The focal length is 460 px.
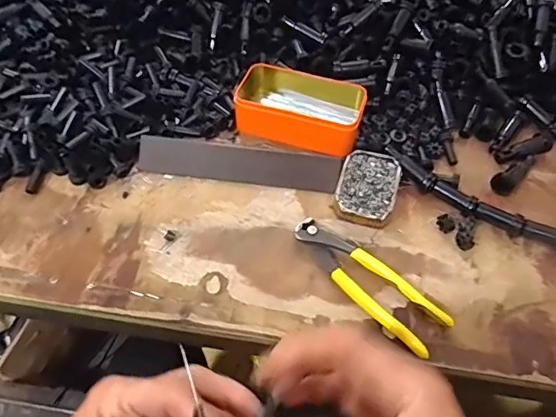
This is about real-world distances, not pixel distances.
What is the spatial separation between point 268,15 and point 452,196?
33.5 centimetres

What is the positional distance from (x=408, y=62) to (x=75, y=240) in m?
0.433

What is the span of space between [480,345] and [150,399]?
289 mm

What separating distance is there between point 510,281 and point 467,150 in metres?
0.169

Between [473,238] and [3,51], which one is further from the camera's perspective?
[3,51]

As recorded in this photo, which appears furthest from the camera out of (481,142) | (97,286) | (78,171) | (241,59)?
(241,59)

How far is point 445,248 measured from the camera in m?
0.460

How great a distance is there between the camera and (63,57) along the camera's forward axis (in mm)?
559

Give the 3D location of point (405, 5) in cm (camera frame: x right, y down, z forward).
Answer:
(16.0, -25.4, 57.5)

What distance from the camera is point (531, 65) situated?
551mm

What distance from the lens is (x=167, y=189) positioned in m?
0.504

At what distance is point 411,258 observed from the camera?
0.455 m

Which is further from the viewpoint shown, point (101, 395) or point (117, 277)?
point (117, 277)

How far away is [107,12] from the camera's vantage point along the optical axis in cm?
59.9

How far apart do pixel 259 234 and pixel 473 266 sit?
0.213m

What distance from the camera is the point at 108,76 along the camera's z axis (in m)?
0.546

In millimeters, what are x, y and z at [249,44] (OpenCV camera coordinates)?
(-37, -213, 605)

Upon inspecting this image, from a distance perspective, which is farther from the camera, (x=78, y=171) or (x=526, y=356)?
(x=78, y=171)

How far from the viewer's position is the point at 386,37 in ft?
1.888

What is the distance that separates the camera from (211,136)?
54.5 cm

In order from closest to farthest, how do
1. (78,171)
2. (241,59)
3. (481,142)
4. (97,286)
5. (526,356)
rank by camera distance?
(526,356)
(97,286)
(78,171)
(481,142)
(241,59)

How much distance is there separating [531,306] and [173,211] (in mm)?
360

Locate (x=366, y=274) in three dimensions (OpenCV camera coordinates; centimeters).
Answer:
(8.4, 6.3, 43.8)
